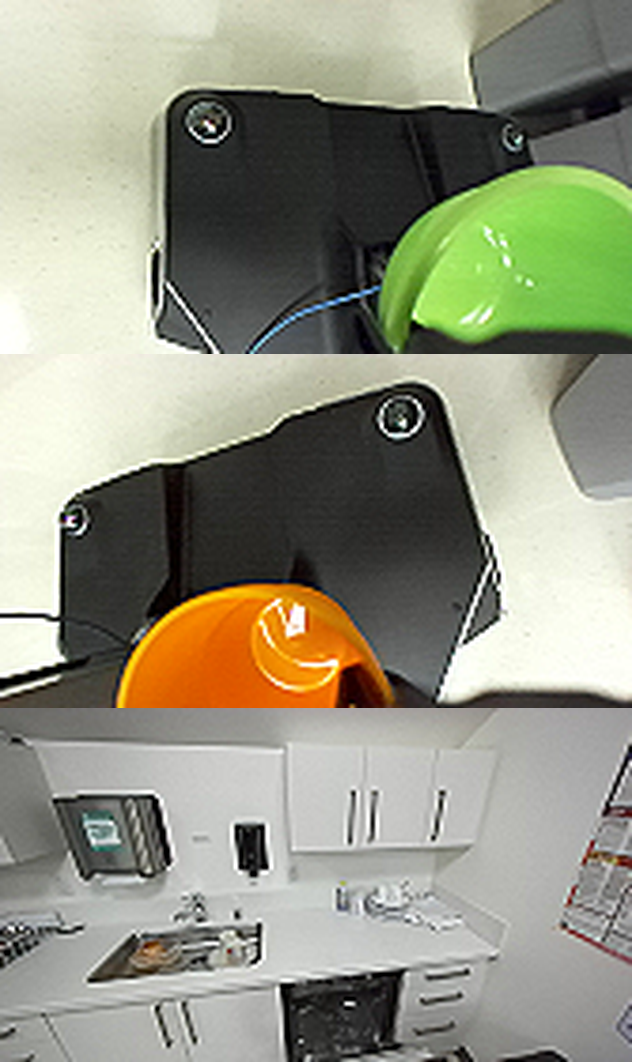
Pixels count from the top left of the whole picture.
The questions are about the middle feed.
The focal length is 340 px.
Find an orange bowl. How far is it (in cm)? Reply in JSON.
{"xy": [250, 660], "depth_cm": 16.5}
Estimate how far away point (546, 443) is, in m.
0.62
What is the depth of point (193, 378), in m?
0.86
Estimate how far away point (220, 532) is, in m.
0.52
